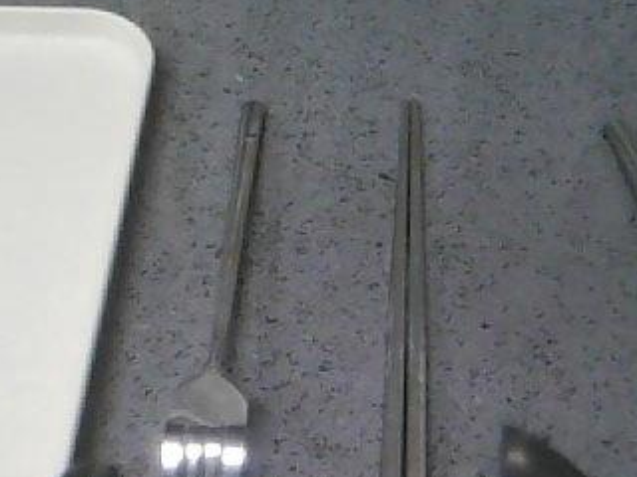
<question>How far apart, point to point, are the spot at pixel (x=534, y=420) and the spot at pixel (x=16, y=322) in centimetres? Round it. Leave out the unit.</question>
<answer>17</answer>
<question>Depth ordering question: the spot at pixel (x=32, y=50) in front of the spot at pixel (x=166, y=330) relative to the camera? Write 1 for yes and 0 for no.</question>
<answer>0</answer>
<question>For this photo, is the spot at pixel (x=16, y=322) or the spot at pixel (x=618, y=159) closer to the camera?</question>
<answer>spot at pixel (x=16, y=322)</answer>
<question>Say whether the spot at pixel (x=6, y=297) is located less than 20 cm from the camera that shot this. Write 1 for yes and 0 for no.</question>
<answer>0</answer>
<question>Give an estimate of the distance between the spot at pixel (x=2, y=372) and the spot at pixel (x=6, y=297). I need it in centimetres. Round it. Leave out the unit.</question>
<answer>3</answer>
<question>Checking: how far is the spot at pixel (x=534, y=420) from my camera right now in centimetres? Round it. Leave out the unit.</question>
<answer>30</answer>
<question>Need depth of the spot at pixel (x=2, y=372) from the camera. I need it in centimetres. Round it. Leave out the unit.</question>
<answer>31</answer>
